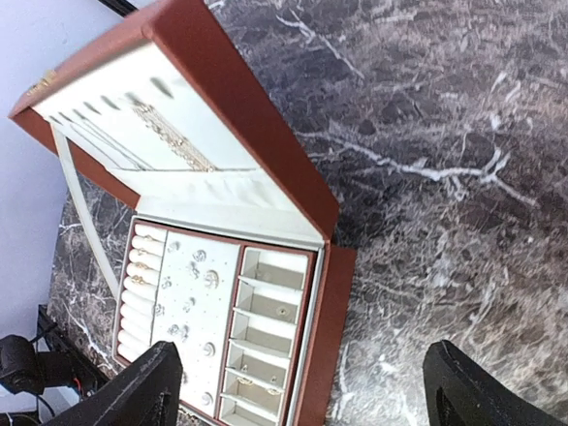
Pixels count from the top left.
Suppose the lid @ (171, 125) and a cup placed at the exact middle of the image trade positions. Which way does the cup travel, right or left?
left
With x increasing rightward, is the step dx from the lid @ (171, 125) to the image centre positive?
yes
